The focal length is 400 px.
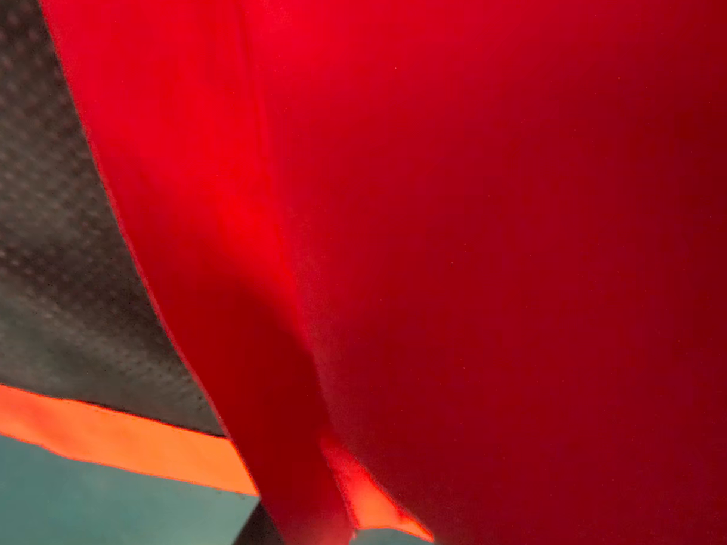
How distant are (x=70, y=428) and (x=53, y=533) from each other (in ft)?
0.26

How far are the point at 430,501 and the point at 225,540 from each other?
0.352 ft

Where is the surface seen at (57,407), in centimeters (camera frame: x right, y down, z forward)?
(-8.7, 3.6, 11.2)

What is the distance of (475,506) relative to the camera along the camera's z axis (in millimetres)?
63

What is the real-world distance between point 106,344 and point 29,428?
5.8 centimetres

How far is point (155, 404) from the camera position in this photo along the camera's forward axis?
10.4cm

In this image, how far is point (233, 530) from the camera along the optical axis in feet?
0.45

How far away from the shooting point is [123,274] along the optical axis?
0.261 ft

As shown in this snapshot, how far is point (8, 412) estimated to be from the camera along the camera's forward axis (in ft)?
0.38

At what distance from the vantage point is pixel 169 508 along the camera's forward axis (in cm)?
13.5

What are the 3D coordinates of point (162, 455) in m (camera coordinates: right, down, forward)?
(-0.060, 0.051, 0.117)

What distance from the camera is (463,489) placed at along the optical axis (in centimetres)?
6.3

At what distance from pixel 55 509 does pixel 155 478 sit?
0.186 feet

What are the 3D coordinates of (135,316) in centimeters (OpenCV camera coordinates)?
(-5.0, 0.9, 8.6)

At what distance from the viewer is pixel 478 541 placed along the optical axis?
0.210 ft

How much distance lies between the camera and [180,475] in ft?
0.39
